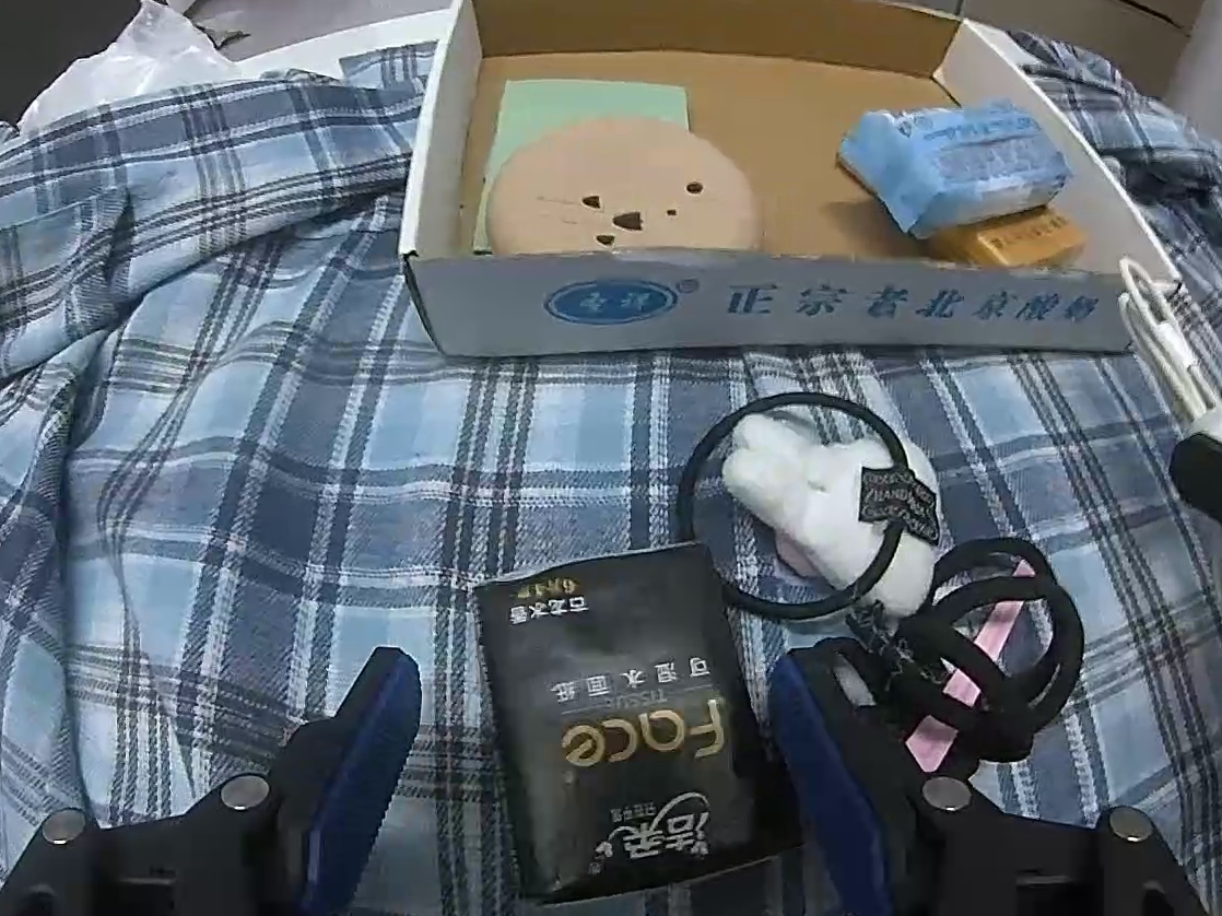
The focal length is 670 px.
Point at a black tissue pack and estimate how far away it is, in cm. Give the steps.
Position in the image: (625, 731)
Edges: (499, 744), (748, 700)
Apparent size = √((748 - 499)² + (744 - 700)²) = 253 px
True size ≈ 4.6 cm
Depth = focal length · true size / apparent size = 670 · 4.6 / 253 = 12.2 cm
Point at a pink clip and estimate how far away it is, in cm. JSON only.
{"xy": [1001, 620], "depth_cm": 13.9}
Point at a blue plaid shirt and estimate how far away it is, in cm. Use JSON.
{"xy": [106, 403], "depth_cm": 17.0}
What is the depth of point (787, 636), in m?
0.136
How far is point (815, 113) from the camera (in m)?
0.240
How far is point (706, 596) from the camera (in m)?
0.128
